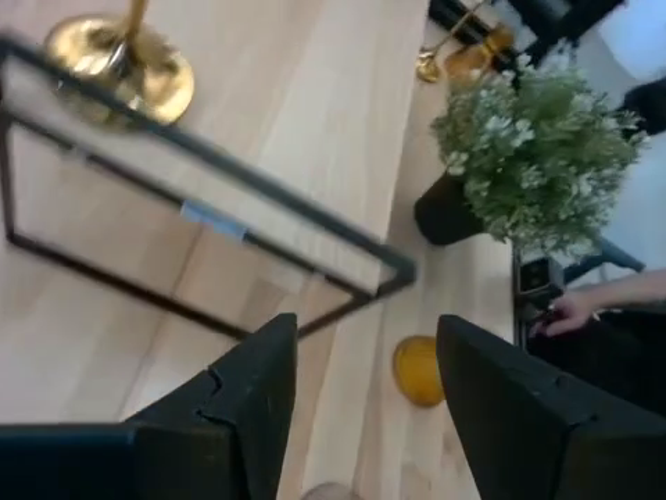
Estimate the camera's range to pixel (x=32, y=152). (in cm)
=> Depth: 31.2 cm.
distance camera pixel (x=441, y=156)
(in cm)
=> 42.9 cm or so.
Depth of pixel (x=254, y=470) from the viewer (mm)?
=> Close to 68 mm.
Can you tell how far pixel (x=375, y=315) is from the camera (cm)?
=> Pixel (x=375, y=315) sits about 42.4 cm away.
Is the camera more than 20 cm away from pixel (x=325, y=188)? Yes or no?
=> Yes.
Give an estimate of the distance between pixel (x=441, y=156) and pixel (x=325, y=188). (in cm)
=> I get 21.6 cm.
